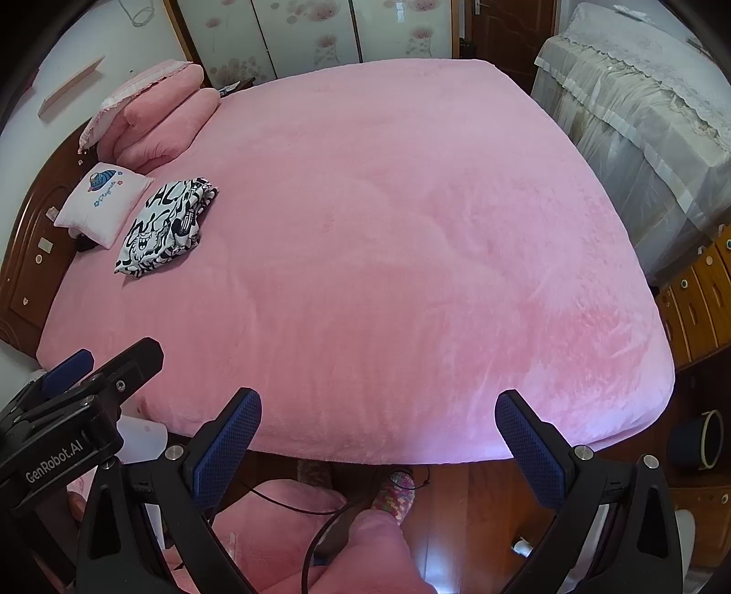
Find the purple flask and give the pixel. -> This photo doesn't show any purple flask.
How far off is the point at x=303, y=333 from whoever took this picture? -> approx. 427 mm
Give a pixel on the pink bed, and its distance along the optical axis in millimetres. -> x=389, y=251, 465 mm
